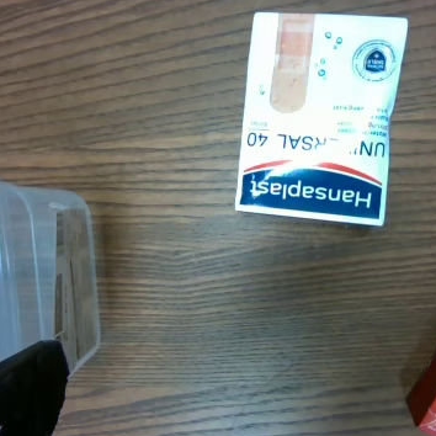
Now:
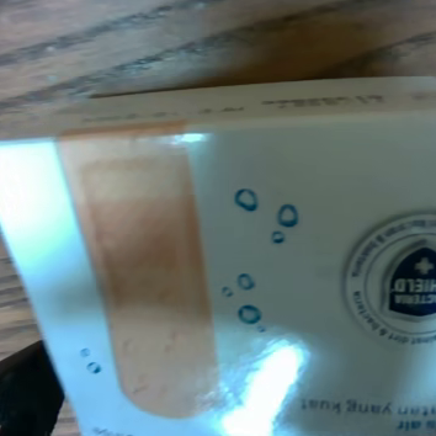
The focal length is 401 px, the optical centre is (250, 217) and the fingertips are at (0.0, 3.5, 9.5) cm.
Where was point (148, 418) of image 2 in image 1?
[276, 113]
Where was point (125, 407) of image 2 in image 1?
[268, 108]
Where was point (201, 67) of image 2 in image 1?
[320, 6]
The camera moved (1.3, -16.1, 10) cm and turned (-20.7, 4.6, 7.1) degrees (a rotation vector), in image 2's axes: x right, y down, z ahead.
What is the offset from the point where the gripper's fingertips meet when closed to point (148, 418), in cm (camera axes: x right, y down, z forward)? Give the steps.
Match in image 1: (276, 113)
Lens distortion: small
Corrected for the turn = (276, 113) rotated by (20.7, -4.6, -7.1) degrees = (220, -67)
Shift in y = -67 - 418 = -485 px
Pixels from centre = -67 - 217 = -284 px
Depth = (focal length * move down - pixels from centre * move ahead) / shift = (401 * (-16.1) - (-284) * 10) / (-485) = (-6456.1 - (-2840)) / (-485) = -3616.1 / (-485) = 7.5 cm
Right of the camera = (x - centre x) * depth / focal length = (148 - 250) * 7.5 / 401 = -1.9 cm
Down from the camera = (y - centre y) * depth / focal length = (418 - 217) * 7.5 / 401 = 3.8 cm
From the fingertips = (right, down, depth) - fingertips = (-1.9, 3.8, 7.5) - (0.0, 3.5, 9.5) = (-1.9, 0.3, -2.0) cm
If I closed now, would that point be between the fingertips? yes
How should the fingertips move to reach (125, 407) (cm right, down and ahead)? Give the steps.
Match in image 1: (268, 108)
Lens distortion: small
Corrected for the turn = (268, 108) rotated by (20.7, -4.6, -7.1) degrees = (209, -73)
Shift in y = -73 - 407 = -480 px
Pixels from centre = -73 - 217 = -290 px
Depth = (focal length * move down - pixels from centre * move ahead) / shift = (401 * (-16.1) - (-290) * 10) / (-480) = (-6456.1 - (-2900)) / (-480) = -3556.1 / (-480) = 7.4 cm
Right of the camera = (x - centre x) * depth / focal length = (125 - 250) * 7.4 / 401 = -2.3 cm
Down from the camera = (y - centre y) * depth / focal length = (407 - 217) * 7.4 / 401 = 3.5 cm
From the fingertips = (right, down, depth) - fingertips = (-2.3, 3.5, 7.4) - (0.0, 3.5, 9.5) = (-2.3, 0.0, -2.1) cm
If I closed now, would that point be between the fingertips? maybe
